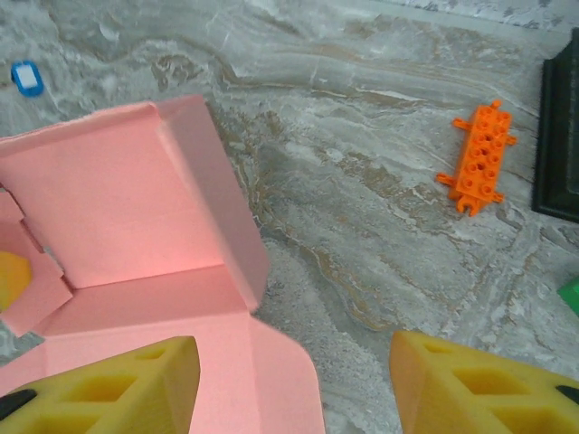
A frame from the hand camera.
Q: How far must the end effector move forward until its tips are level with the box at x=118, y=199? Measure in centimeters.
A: The box at x=118, y=199: 11.7 centimeters.
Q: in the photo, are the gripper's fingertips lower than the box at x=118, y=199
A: Yes.
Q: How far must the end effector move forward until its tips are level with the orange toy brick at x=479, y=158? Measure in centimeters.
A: The orange toy brick at x=479, y=158: 23.5 centimeters.
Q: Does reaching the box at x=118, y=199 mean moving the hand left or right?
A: Hmm, left.
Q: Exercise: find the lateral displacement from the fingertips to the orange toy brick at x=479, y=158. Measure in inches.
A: Estimate: 6.6 inches to the right.
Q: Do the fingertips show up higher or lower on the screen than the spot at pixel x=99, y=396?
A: The fingertips are higher in the photo.
